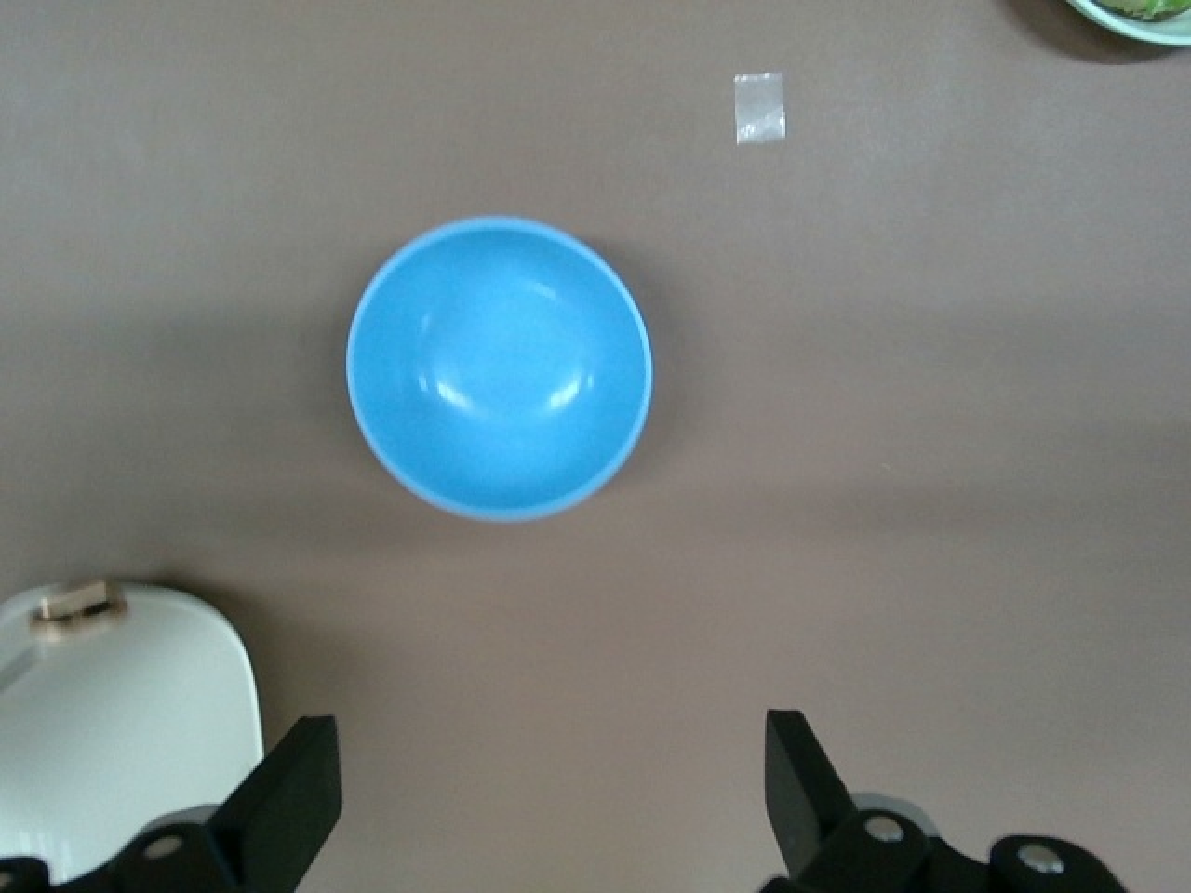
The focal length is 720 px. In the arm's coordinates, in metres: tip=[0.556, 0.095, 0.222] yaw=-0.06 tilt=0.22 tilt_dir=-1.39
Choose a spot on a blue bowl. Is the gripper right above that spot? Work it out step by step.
Blue bowl: pixel (503, 363)
Going straight down, the gripper lands at: (557, 460)
Error right in the picture ≈ -0.026 m
Error up in the picture ≈ 0.046 m
Picture right, in the arm's axes = (cos(yaw), sin(yaw)) = (cos(-0.06), sin(-0.06)) = (0.998, -0.060)
Picture up, in the arm's axes = (-sin(yaw), cos(yaw)) = (0.060, 0.998)
Move = error right * picture right + error up * picture up = -0.026 * (0.998, -0.060) + 0.046 * (0.060, 0.998) = (-0.023, 0.047) m
Target = tip + move = (0.556, 0.095) + (-0.023, 0.047) = (0.533, 0.142) m
Length of the move = sqrt((-0.023)^2 + 0.047^2) = 0.052 m
Lined up (within 0.02 m)? 0.052 >= 0.02, so no
